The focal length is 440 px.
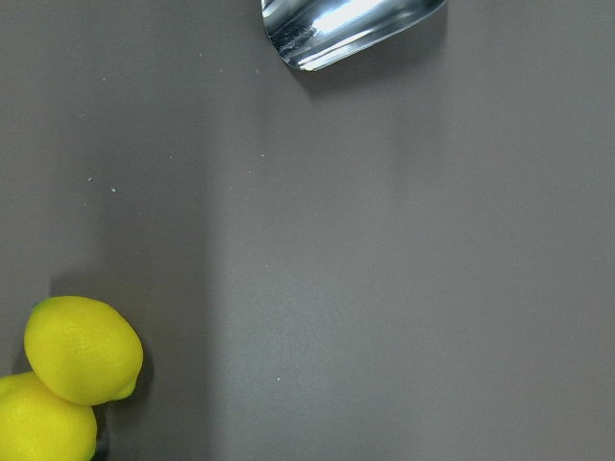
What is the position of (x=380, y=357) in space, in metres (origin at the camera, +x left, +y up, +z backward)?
(-0.058, -0.105, -0.361)

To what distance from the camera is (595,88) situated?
13.35 inches

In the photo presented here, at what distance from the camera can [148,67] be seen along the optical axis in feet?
1.094

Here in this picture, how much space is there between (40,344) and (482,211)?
0.334 m

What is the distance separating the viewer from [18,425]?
29.0cm

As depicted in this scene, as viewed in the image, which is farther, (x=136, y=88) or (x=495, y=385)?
(x=495, y=385)

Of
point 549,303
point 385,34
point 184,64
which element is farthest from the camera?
point 549,303

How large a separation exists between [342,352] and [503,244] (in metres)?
0.154

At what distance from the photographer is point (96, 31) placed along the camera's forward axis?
1.083 ft

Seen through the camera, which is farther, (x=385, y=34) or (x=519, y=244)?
(x=519, y=244)

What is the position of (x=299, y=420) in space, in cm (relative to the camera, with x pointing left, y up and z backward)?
(0.8, -15.7, -36.6)

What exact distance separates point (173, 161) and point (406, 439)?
29.4cm

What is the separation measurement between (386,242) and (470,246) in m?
0.066

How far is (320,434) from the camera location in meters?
0.367

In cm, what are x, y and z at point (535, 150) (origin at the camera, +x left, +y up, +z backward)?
(-17.6, 6.1, -34.4)

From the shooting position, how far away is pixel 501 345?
1.185 ft

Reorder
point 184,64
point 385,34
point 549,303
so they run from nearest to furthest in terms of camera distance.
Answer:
point 385,34, point 184,64, point 549,303

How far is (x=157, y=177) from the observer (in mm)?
342

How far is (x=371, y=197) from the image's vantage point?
0.346 meters

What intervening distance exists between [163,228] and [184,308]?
6.6 centimetres

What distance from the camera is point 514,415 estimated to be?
0.368 metres

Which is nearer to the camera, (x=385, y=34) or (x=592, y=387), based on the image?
(x=385, y=34)

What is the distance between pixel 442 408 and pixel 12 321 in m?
0.354
